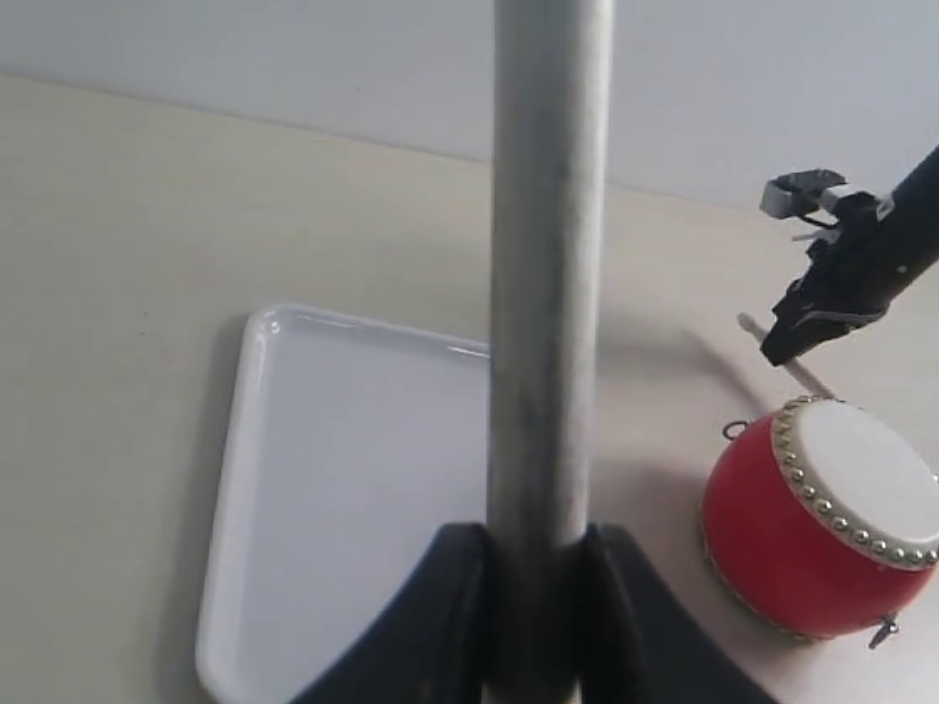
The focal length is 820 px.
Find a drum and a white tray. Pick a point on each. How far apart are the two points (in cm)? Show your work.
Drum: at (788, 538), depth ≈ 47.4 cm
White tray: at (352, 485), depth ≈ 46.7 cm
Difference across the image ≈ 25.0 cm
Depth difference = 47.4 − 46.7 = 0.7 cm
Total distance = √(difference across the image² + depth difference²) = √(25.0² + 0.7²) = 25.0 cm
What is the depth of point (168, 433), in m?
0.444
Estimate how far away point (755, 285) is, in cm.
81.6
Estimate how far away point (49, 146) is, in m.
0.559
